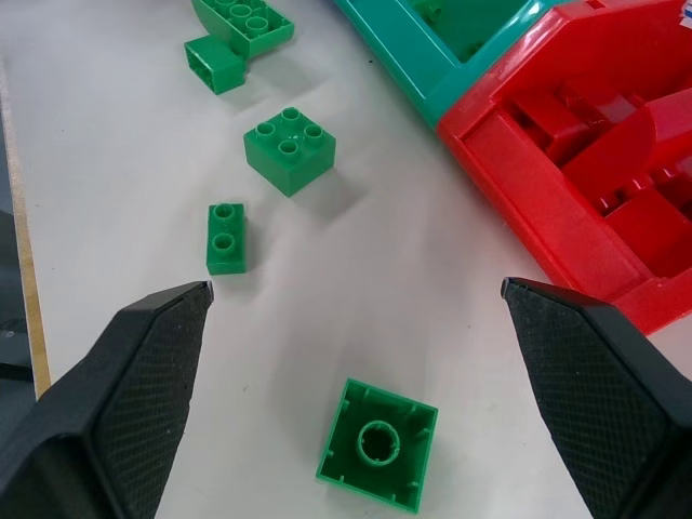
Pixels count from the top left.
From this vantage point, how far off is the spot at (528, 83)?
187 mm.
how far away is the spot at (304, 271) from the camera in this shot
191 mm.
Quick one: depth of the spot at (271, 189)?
217 mm.
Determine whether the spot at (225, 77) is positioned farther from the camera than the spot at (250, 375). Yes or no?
Yes.
